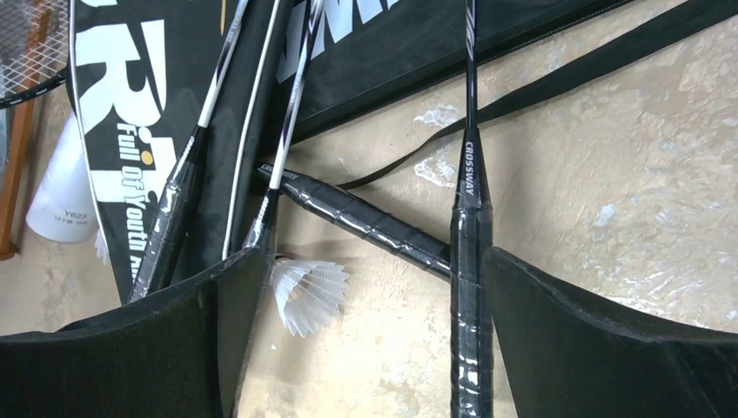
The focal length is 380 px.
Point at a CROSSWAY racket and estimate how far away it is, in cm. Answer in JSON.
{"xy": [471, 262], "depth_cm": 22.2}
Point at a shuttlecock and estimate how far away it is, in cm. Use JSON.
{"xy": [307, 295], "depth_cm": 28.6}
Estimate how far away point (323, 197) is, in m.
0.269
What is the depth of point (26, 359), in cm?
5.0
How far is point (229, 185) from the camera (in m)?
0.290
